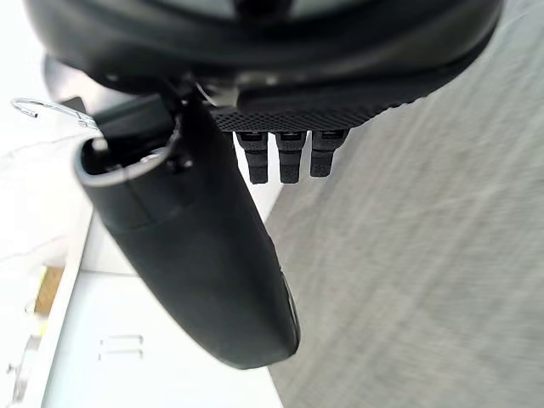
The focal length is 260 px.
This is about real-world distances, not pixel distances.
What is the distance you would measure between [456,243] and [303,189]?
0.623 metres

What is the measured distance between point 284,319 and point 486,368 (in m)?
0.702

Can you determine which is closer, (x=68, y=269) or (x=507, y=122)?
(x=507, y=122)

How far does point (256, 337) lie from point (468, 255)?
0.701 meters

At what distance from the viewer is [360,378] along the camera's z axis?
2.392 feet

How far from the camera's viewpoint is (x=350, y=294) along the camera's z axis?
817mm

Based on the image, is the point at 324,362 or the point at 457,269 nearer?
the point at 457,269

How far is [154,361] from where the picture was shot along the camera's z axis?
0.878 meters

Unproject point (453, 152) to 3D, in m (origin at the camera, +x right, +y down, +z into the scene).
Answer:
(0.467, -0.142, 0.674)

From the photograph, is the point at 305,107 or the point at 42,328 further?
the point at 42,328

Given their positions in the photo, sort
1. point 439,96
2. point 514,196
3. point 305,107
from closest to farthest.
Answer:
point 305,107 < point 514,196 < point 439,96

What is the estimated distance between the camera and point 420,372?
2.027 feet

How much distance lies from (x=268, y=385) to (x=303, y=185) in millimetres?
806

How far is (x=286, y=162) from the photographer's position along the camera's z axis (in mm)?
152

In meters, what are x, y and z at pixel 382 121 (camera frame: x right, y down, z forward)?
(0.366, -0.293, 0.881)

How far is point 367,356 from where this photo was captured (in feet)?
2.395

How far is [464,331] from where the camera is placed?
0.570 meters

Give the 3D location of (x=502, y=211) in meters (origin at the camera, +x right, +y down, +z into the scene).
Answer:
(0.502, 0.011, 0.563)

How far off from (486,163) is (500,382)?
1.555 ft

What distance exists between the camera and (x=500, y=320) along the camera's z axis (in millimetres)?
527

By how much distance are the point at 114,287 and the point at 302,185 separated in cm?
92.7

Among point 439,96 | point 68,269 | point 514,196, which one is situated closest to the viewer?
point 514,196

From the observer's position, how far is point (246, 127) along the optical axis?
8.9cm
